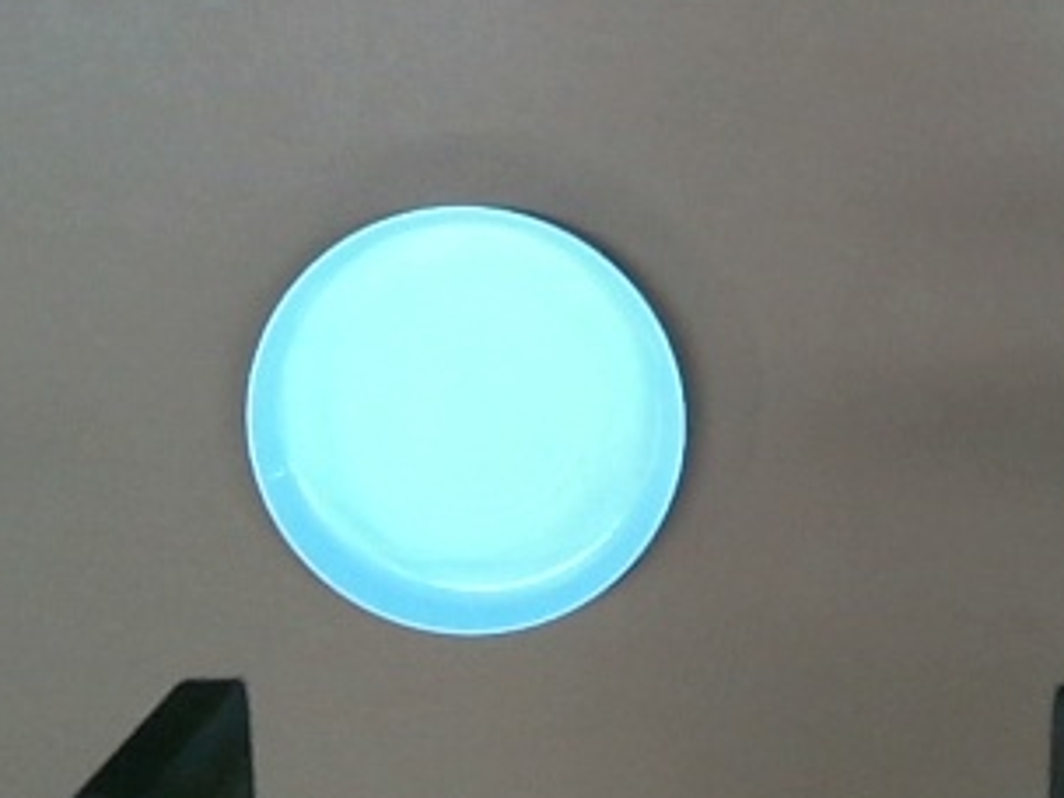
Tell me the width of the light blue plate at (463, 376) in the real world.
=> I'd say 0.186 metres.
